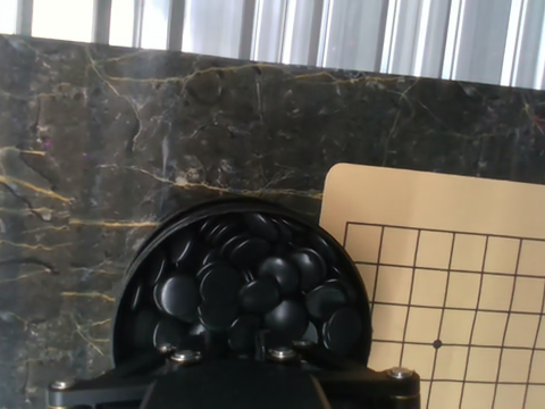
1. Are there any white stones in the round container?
No, only dark ones.
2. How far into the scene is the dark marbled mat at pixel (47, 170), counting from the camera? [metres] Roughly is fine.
Maybe 0.27 metres.
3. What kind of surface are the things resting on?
They are on a dark marbled surface with yellowish and pale veins.
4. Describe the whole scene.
A round black container full of smooth, rounded black pieces sits on a dark marbled surface, with part of a dark gripper in front of it. To the right is part of a tan board with a black grid printed on it. Pale, shiny vertical ribs run along the top of the view.
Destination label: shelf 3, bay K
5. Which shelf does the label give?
Shelf 3
